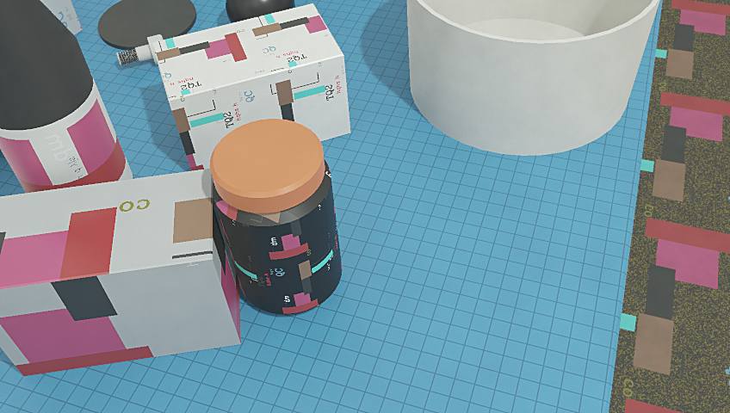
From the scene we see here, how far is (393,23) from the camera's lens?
2.033ft

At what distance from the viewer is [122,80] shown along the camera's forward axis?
58.6 centimetres

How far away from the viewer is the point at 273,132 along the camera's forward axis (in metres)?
0.38

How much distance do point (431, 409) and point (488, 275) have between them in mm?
94

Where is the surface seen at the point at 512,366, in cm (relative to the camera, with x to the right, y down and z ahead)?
(8.0, 8.7, 39.5)

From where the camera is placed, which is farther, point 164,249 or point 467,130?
point 467,130

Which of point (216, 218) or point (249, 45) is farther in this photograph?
point (249, 45)

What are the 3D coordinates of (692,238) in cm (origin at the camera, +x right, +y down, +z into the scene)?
(59.3, 5.8, 131.5)

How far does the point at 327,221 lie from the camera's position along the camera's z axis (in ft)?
1.26

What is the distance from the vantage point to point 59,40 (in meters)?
0.36

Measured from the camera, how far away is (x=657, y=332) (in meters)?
1.19

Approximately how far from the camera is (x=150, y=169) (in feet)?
1.69

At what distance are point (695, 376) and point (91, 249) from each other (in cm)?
103.9

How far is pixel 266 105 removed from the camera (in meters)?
0.48

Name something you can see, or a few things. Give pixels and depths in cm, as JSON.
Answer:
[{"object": "box", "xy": [114, 274], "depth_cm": 35.2}, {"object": "coaster", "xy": [145, 21], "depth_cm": 63.4}, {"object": "bolt", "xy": [140, 52], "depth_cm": 58.4}, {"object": "jar", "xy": [278, 214], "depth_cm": 36.0}]

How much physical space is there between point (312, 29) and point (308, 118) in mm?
60

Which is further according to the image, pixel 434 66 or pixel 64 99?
pixel 434 66

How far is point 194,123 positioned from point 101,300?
0.490ft
